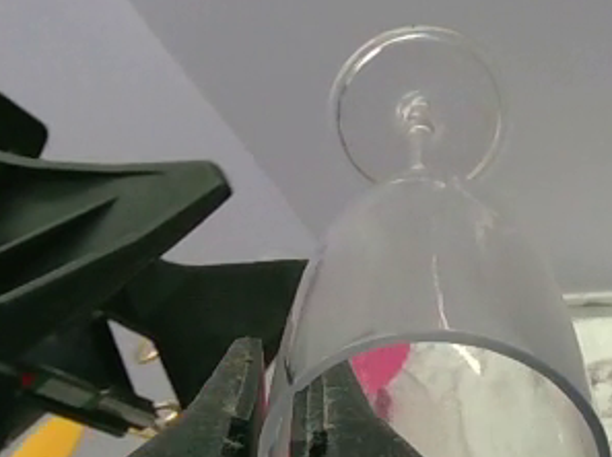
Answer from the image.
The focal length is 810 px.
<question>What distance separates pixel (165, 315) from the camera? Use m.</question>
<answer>About 0.316 m.</answer>
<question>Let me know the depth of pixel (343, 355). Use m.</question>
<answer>About 0.128 m.</answer>
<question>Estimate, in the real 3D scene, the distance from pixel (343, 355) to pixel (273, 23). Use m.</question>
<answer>About 0.786 m.</answer>
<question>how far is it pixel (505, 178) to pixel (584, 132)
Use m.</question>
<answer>About 0.113 m.</answer>
